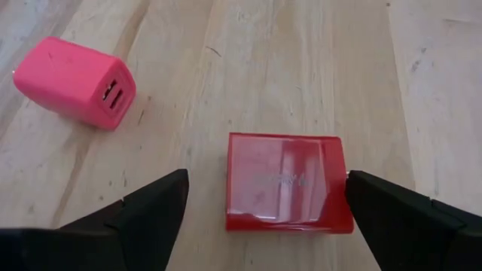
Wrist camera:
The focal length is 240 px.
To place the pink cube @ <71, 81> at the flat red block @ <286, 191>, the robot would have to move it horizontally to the right in the image.
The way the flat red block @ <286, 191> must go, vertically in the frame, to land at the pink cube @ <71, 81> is up.
